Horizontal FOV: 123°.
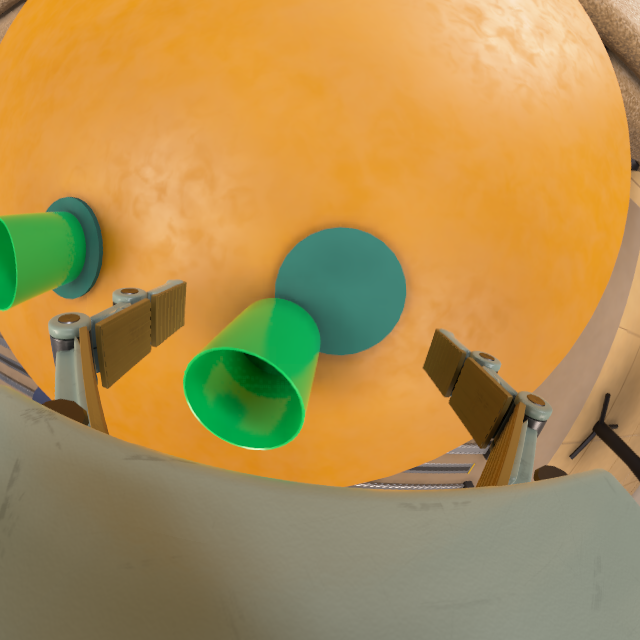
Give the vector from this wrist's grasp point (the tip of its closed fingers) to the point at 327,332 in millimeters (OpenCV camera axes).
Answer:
(15, 9, 114)

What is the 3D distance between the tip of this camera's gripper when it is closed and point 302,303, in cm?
10.6

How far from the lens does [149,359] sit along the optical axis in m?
0.336

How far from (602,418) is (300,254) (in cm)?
164.1

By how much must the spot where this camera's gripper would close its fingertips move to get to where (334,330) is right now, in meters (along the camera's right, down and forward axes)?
(0.022, 0.007, 0.113)

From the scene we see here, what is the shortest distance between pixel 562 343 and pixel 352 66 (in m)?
0.447

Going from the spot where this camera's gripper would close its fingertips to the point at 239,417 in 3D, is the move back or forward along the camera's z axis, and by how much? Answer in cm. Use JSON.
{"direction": "forward", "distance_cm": 6.1}

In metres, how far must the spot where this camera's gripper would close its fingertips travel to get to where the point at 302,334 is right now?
0.059

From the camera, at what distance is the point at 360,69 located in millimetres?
229

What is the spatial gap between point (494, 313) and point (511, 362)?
0.082 m

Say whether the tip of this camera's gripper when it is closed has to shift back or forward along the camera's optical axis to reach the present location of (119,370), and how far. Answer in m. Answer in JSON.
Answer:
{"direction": "back", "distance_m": 0.081}

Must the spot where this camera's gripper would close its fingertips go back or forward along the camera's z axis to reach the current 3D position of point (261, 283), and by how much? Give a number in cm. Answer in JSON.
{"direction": "forward", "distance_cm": 10.6}

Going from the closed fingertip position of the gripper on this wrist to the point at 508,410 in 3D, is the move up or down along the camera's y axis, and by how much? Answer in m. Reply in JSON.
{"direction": "down", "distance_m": 0.041}

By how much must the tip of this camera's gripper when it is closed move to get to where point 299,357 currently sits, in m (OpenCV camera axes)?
(-0.009, 0.024, 0.028)

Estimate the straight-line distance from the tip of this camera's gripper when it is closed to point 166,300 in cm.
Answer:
9.4

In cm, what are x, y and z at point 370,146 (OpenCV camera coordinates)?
(5.0, -17.3, 25.9)

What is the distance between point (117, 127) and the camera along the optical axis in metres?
0.240

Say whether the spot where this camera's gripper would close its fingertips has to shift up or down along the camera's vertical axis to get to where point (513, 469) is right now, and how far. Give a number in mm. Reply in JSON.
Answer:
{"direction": "down", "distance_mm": 40}

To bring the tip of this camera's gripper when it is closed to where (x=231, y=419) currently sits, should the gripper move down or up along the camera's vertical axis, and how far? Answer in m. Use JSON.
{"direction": "down", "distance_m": 0.087}

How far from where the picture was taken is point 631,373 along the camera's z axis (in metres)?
0.888
